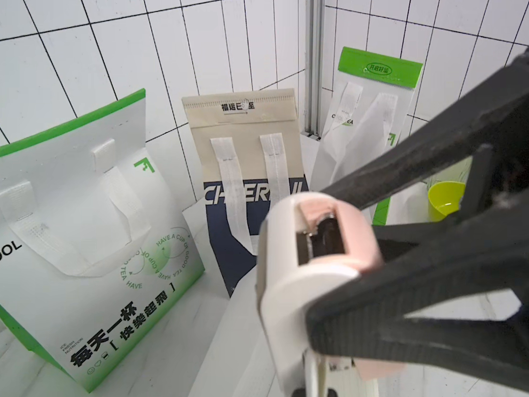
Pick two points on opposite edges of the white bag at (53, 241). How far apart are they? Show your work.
True size ≈ 25.9 cm
Edges: (19, 140), (100, 381)
Apparent size = √((100 − 19)² + (381 − 140)²) = 254 px
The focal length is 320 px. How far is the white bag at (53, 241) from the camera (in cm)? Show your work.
Distance from the camera = focal length × true size ÷ apparent size = 320 × 25.9 ÷ 254 = 32.6 cm
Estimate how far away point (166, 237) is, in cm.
42.1
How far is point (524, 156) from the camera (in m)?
0.097
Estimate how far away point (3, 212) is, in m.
0.274
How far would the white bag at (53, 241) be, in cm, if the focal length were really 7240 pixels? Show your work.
Distance from the camera = focal length × true size ÷ apparent size = 7240 × 25.9 ÷ 254 = 738.3 cm
